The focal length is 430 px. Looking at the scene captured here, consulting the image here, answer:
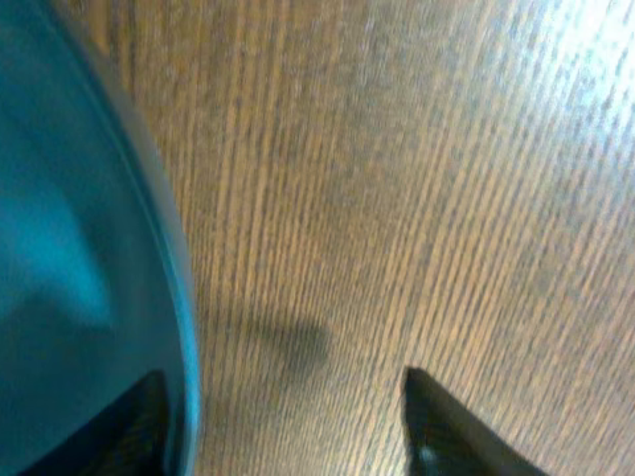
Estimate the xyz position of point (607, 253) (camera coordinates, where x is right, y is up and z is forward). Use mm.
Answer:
(73, -4, 115)

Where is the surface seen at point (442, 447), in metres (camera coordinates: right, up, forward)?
(0.019, -0.031, 0.066)

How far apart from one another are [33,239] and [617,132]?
14.3cm

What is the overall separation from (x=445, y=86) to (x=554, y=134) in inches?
1.11

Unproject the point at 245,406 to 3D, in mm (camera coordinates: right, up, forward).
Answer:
(-22, -52, 131)

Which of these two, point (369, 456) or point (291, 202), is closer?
point (291, 202)

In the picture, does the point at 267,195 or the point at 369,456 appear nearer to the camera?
the point at 267,195

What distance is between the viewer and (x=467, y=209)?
11.1 centimetres

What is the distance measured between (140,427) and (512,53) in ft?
0.358

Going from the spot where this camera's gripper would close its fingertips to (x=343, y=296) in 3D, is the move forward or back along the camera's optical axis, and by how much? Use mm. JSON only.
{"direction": "forward", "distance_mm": 24}

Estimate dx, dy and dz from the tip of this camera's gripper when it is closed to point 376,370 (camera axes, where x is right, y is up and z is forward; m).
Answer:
(0.026, -0.004, 0.032)

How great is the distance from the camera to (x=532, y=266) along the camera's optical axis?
116 mm

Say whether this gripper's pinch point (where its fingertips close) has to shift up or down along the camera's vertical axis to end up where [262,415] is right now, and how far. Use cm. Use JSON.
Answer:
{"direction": "down", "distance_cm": 2.1}

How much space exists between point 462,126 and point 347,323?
5.9cm

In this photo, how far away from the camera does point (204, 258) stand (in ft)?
0.373

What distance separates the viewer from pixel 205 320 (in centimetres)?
12.0

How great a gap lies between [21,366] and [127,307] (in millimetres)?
40

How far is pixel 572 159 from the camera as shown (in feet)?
0.351

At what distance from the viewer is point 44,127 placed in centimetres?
9.4

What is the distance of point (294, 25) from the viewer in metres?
0.095

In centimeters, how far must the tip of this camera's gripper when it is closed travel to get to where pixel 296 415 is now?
4.3

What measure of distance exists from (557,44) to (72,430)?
0.164m

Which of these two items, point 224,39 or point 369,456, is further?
point 369,456

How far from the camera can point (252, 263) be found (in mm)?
114

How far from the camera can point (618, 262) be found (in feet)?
0.380
